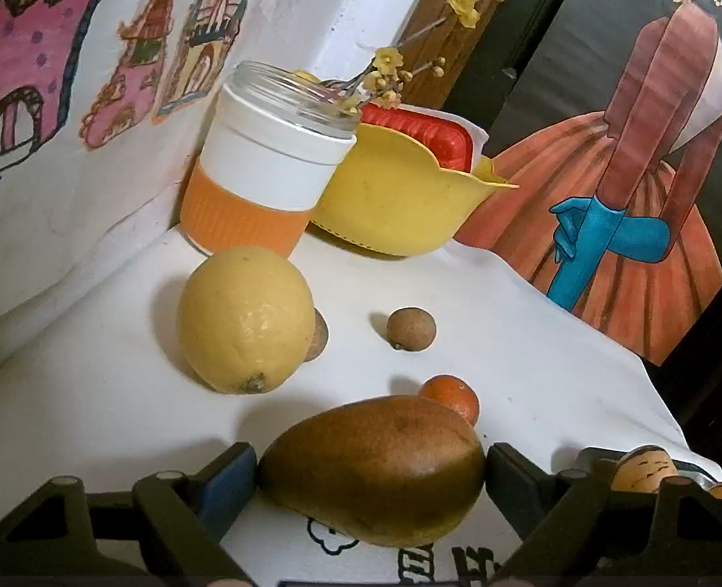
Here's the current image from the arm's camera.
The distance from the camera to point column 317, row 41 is 440 mm.
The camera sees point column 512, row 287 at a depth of 496 mm.
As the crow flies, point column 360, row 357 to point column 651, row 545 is 205 mm.
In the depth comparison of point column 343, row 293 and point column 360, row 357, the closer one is point column 360, row 357.
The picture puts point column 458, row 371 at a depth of 297 mm.
